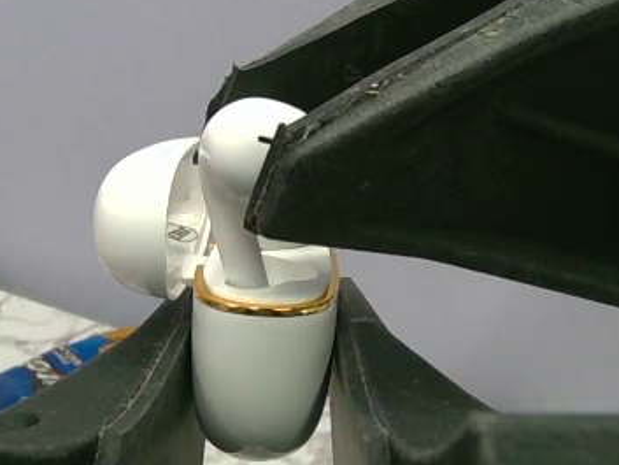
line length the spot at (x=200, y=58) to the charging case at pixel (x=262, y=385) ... 0.70 m
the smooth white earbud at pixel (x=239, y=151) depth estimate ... 0.09 m
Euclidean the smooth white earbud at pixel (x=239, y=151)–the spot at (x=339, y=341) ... 0.04 m
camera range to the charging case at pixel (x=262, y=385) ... 0.11 m
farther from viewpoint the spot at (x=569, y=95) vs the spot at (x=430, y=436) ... the spot at (x=569, y=95)
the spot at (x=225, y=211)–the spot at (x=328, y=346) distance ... 0.03 m
